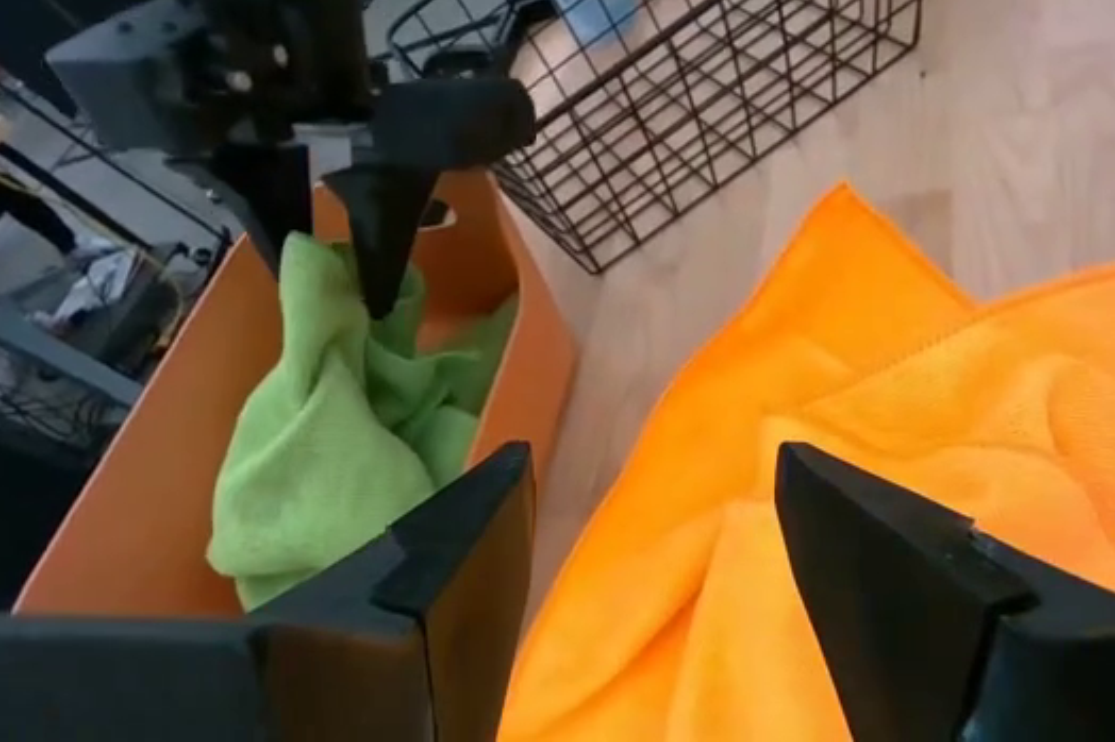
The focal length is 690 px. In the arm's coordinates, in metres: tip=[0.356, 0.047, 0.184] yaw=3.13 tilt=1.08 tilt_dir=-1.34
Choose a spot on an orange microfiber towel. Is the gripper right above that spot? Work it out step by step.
Orange microfiber towel: pixel (1043, 405)
Where the gripper would land: (842, 726)
Gap right in the image ~ 0.094 m
Gap up in the image ~ 0.086 m
Image right, in the arm's axes = (cos(yaw), sin(yaw)) = (cos(3.13), sin(3.13)) = (-1.000, 0.012)
Image up, in the arm's axes = (-sin(yaw), cos(yaw)) = (-0.012, -1.000)
Move = gap right * image right + gap up * image up = 0.094 * (-1.000, 0.012) + 0.086 * (-0.012, -1.000) = (-0.095, -0.085) m
New position = tip + move = (0.356, 0.047) + (-0.095, -0.085) = (0.261, -0.038) m
Distance to move = sqrt((-0.095)**2 + (-0.085)**2) = 0.127 m
Lined up (within 0.02 m)? 0.127 >= 0.02, so no
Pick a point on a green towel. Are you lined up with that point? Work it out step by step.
Green towel: pixel (358, 419)
Where the gripper would land: (842, 726)
Gap right in the image ~ -0.158 m
Gap up in the image ~ 0.109 m
Image right, in the arm's axes = (cos(yaw), sin(yaw)) = (cos(3.13), sin(3.13)) = (-1.000, 0.012)
Image up, in the arm's axes = (-sin(yaw), cos(yaw)) = (-0.012, -1.000)
Move = gap right * image right + gap up * image up = -0.158 * (-1.000, 0.012) + 0.109 * (-0.012, -1.000) = (0.157, -0.111) m
New position = tip + move = (0.356, 0.047) + (0.157, -0.111) = (0.513, -0.064) m
Distance to move = sqrt(0.157**2 + (-0.111)**2) = 0.192 m
Lined up (within 0.02 m)? 0.192 >= 0.02, so no
